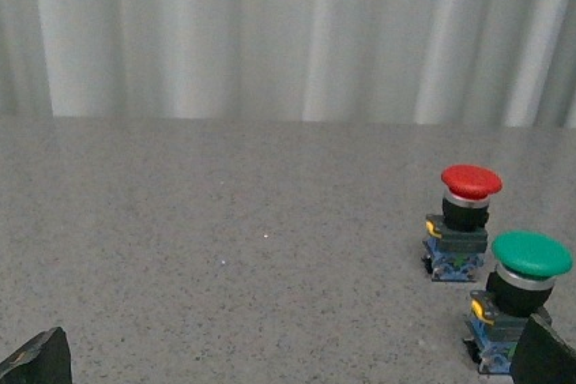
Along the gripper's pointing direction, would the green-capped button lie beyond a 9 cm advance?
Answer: Yep
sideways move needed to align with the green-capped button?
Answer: 14.0 cm to the right
